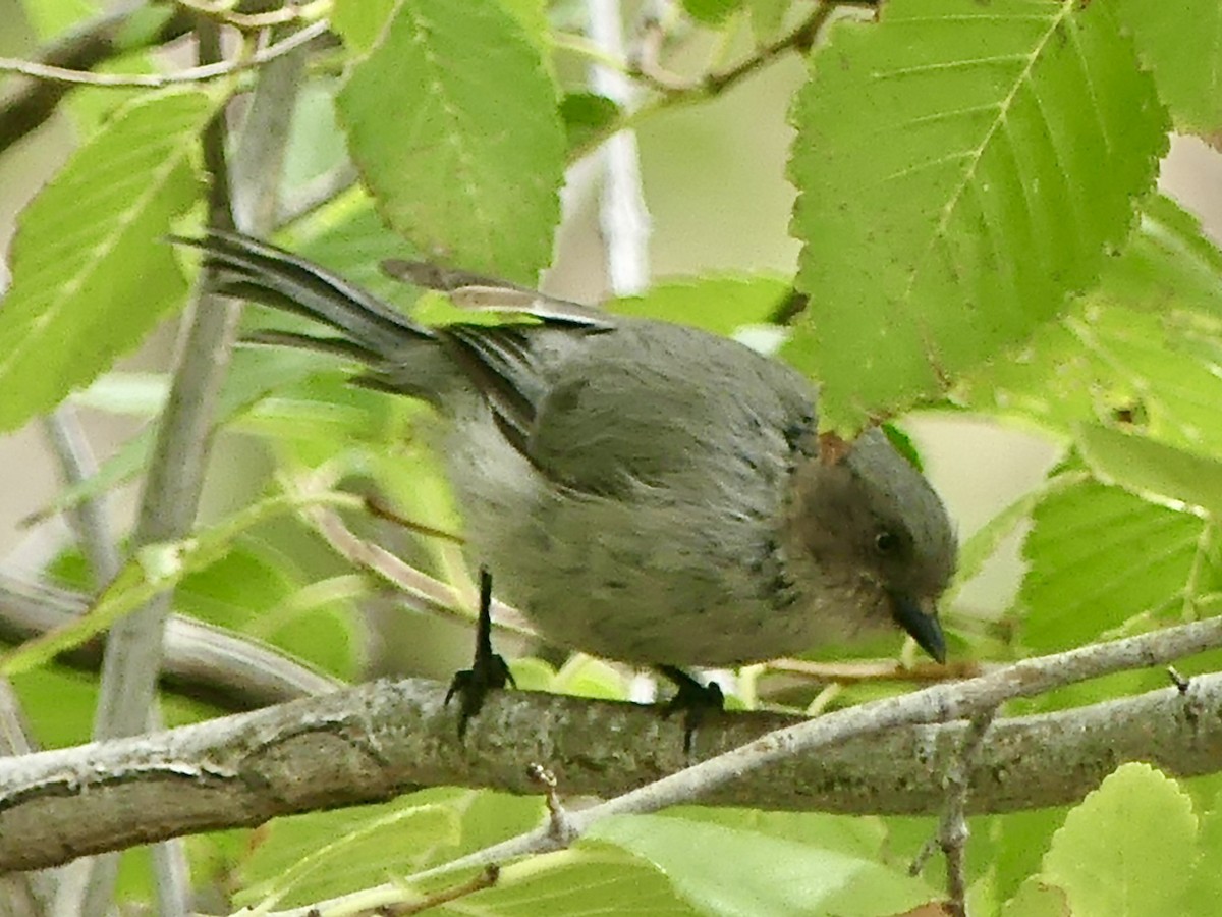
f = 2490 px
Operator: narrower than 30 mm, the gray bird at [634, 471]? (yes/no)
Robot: No.
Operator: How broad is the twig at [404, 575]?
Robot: Close to 3 mm.
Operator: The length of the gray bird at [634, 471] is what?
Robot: It measures roughly 106 mm.
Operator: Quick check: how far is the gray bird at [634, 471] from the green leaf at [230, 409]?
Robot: 62 mm
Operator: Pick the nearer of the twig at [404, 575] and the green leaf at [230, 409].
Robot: It looks like the green leaf is nearer.
